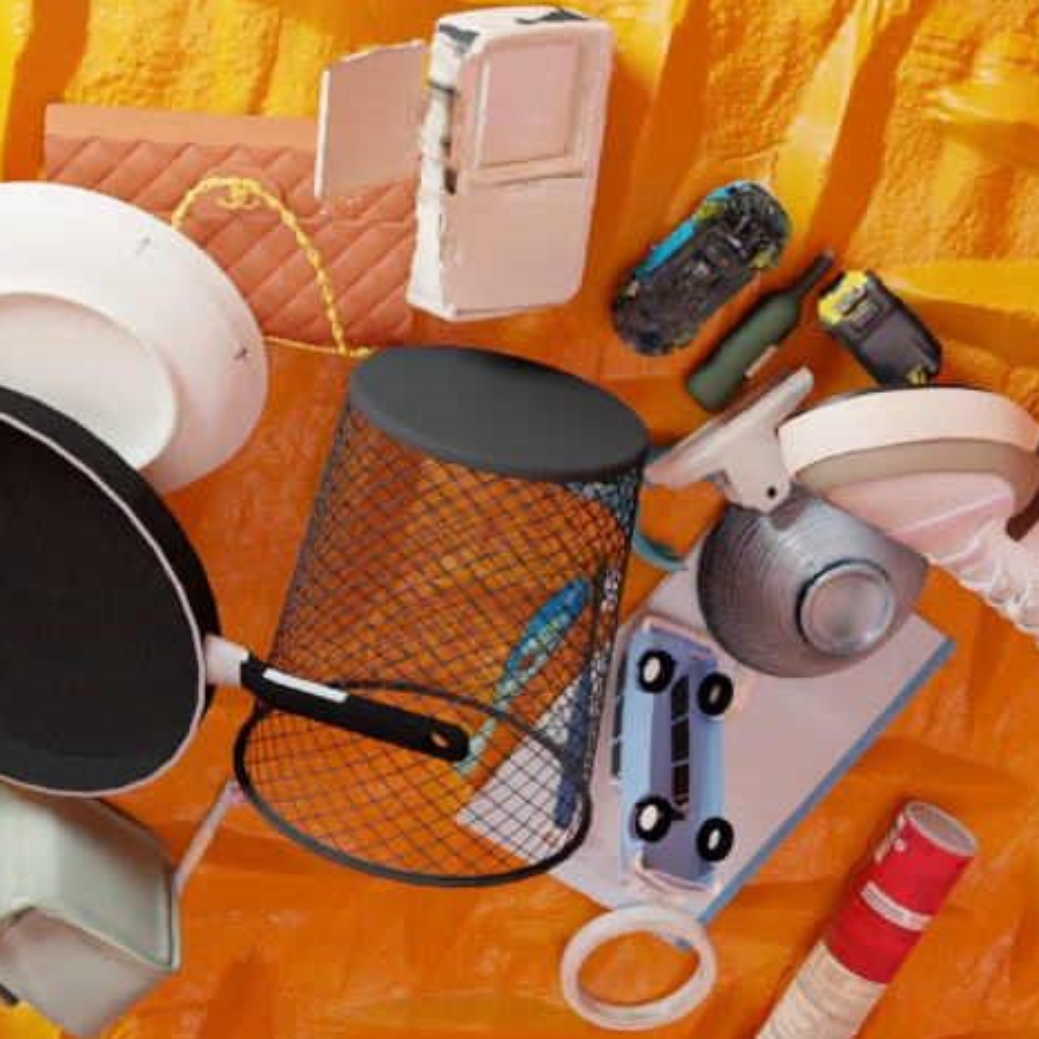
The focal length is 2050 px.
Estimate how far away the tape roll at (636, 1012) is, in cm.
122.6
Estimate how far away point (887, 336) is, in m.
1.037
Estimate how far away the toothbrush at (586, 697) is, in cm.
113.2
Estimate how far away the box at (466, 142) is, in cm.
93.7
